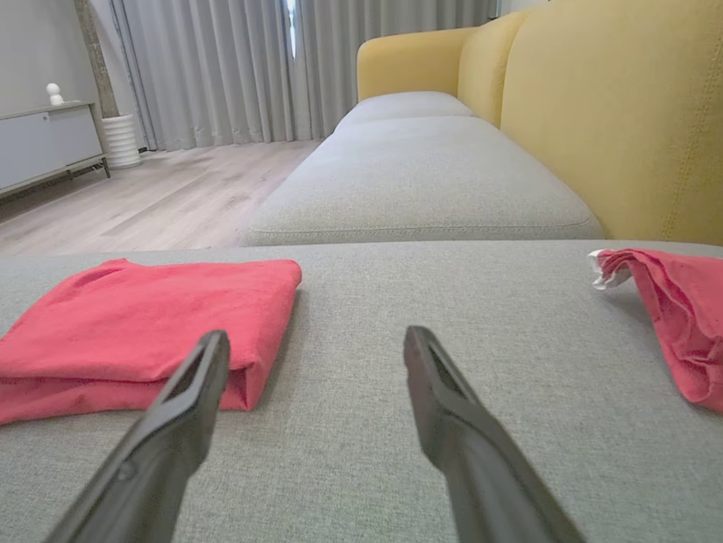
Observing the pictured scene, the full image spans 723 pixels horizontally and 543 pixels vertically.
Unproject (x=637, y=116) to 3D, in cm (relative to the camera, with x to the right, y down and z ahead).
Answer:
(36.4, -20.4, 62.4)

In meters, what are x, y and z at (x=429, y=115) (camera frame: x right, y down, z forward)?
(0.238, -0.556, 1.629)

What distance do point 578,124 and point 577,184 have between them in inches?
4.40

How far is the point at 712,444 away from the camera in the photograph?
8.41 inches

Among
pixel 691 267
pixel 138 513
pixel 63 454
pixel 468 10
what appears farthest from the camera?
pixel 468 10

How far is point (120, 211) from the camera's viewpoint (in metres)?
2.05

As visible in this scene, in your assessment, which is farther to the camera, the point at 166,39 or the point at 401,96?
the point at 166,39

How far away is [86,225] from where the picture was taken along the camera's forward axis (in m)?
1.89

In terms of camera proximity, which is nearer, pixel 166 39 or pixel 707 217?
pixel 707 217

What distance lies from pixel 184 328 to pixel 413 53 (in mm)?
2671

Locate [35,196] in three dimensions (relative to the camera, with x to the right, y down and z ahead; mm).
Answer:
(-2028, -481, 2494)

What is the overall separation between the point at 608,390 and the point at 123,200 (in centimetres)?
250.1

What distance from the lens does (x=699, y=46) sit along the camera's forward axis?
518 mm

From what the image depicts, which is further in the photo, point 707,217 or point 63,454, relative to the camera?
point 707,217

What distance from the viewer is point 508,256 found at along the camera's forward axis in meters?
0.42

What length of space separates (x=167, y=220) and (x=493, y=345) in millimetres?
1864

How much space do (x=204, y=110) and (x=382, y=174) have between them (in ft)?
11.14

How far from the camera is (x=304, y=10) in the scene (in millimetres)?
3311

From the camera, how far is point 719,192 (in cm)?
54.3

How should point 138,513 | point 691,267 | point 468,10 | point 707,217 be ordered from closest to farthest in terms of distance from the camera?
point 138,513, point 691,267, point 707,217, point 468,10

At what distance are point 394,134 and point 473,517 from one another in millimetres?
1174

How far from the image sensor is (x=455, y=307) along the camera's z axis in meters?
0.32

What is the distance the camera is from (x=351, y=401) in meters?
0.24
